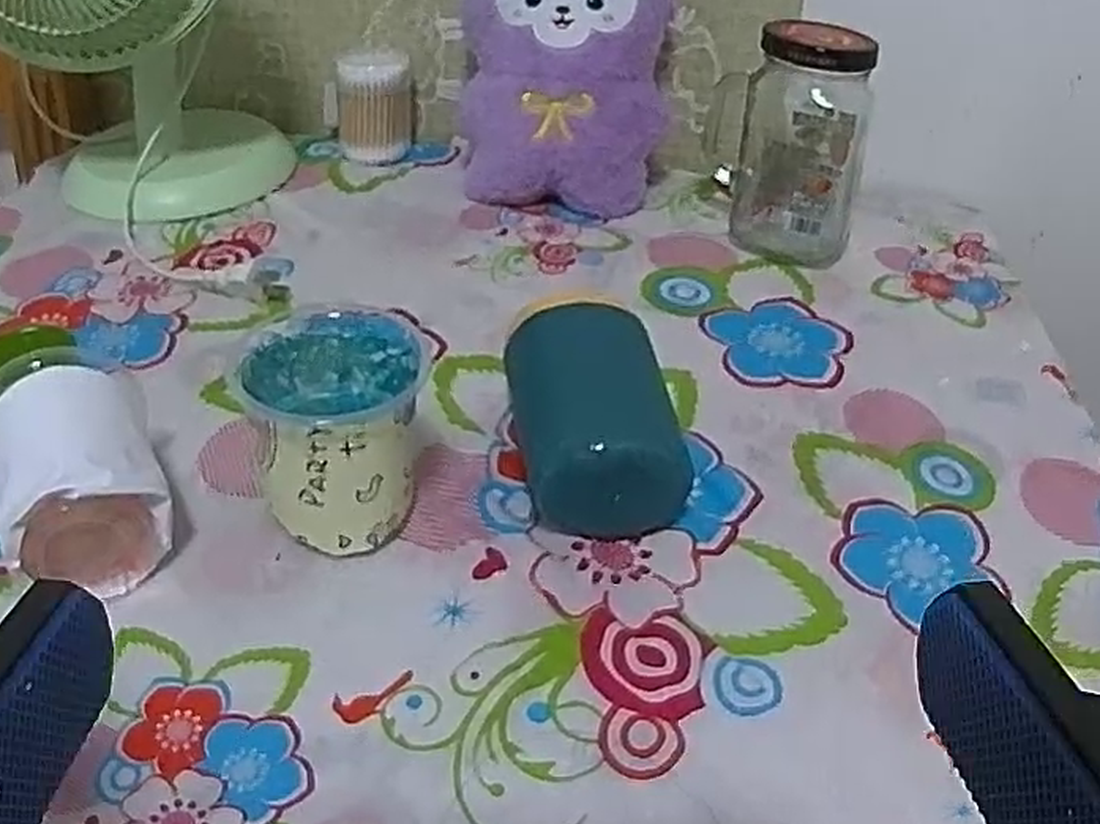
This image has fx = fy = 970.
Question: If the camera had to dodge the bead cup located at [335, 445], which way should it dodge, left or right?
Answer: right

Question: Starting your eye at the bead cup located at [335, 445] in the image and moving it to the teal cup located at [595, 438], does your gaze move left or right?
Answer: right

